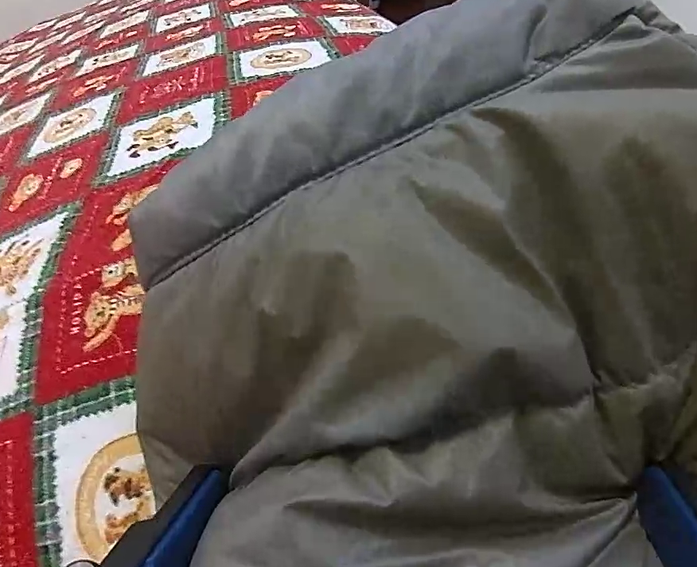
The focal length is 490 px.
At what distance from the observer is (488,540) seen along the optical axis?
8.0 centimetres

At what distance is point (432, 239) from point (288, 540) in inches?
2.42

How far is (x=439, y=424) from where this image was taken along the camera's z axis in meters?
0.083

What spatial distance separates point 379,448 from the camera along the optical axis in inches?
3.37

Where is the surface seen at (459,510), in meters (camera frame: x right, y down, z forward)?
(0.019, 0.041, 0.079)

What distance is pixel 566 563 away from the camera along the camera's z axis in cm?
7.5

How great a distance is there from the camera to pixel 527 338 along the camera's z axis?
8.2cm

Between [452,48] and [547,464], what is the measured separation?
0.093 m

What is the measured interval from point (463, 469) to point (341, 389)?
26 millimetres

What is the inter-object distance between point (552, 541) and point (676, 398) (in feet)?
0.130

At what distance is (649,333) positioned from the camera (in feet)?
0.275

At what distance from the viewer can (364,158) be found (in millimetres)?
103

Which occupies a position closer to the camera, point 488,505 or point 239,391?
point 488,505

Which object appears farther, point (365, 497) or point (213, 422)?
point (213, 422)

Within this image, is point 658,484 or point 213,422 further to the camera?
point 213,422

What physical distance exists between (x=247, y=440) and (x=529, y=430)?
0.194 ft

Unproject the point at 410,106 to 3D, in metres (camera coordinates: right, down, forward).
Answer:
(0.013, -0.039, 0.102)

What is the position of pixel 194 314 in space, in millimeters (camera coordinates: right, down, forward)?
(-34, 6, 104)

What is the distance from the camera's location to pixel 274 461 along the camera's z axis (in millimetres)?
92

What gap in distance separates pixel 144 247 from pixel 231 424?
4.8 centimetres

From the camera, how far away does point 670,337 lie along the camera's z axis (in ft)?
0.275
